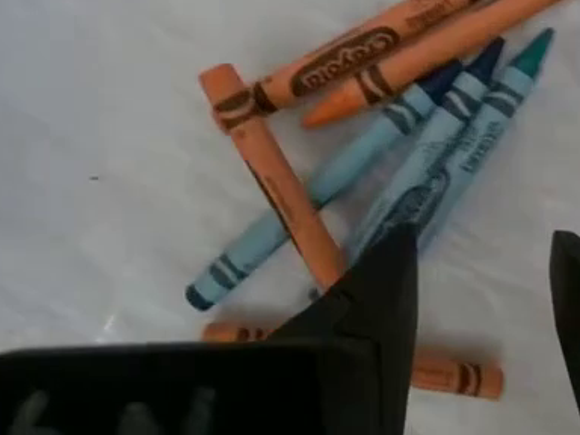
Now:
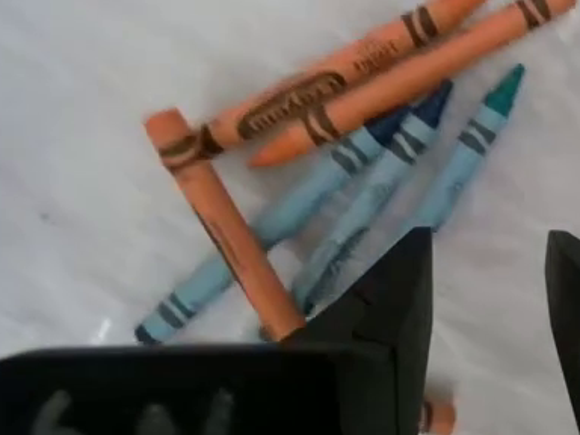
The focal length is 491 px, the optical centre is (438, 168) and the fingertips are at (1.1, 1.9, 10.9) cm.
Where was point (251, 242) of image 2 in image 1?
[304, 200]
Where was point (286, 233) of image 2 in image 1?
[336, 193]
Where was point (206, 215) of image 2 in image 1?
[260, 172]
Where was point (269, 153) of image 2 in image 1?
[322, 110]
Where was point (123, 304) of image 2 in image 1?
[173, 266]
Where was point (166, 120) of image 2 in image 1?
[221, 75]
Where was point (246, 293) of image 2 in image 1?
[300, 252]
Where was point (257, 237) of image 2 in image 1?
[310, 196]
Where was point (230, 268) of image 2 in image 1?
[284, 225]
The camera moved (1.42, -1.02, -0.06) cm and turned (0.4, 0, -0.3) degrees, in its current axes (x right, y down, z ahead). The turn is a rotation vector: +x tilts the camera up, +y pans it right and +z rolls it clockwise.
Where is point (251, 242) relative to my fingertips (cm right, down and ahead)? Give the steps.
Match in image 1: (304, 200)
Lens distortion: small
Corrected for the turn = (304, 200) rotated by (-0.4, 0, 0.3) degrees = (304, 203)
Disparity in x = 304 - 251 = 53 px
Pixels from centre = 304 - 438 = -134 px
Depth = (focal length * move right - pixels from centre * move ahead) / disparity = (491 * 1.42 - (-134) * (-0.06)) / 53 = (697.22 - 8.04) / 53 = 689.18 / 53 = 13.0 cm
Right of the camera = (x - centre x) * depth / focal length = (251 - 438) * 13.0 / 491 = -5.0 cm
Down from the camera = (y - centre y) * depth / focal length = (242 - 168) * 13.0 / 491 = 2.0 cm
From the fingertips = (right, down, depth) - fingertips = (-5.0, 2.0, 13.0) - (1.1, 1.9, 10.9) = (-6.1, 0.1, 2.1) cm
Is that point where the fingertips would close? no
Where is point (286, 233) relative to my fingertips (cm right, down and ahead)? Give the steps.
Match in image 1: (336, 193)
Lens distortion: small
Corrected for the turn = (336, 193) rotated by (-0.4, 0, 0.3) degrees = (336, 196)
Disparity in x = 336 - 286 = 50 px
Pixels from centre = 336 - 438 = -102 px
Depth = (focal length * move right - pixels from centre * move ahead) / disparity = (491 * 1.42 - (-102) * (-0.06)) / 50 = (697.22 - 6.12) / 50 = 691.1 / 50 = 13.8 cm
Right of the camera = (x - centre x) * depth / focal length = (286 - 438) * 13.8 / 491 = -4.3 cm
Down from the camera = (y - centre y) * depth / focal length = (233 - 168) * 13.8 / 491 = 1.8 cm
From the fingertips = (right, down, depth) - fingertips = (-4.3, 1.8, 13.8) - (1.1, 1.9, 10.9) = (-5.4, -0.1, 2.9) cm
Is that point where the fingertips would close? no
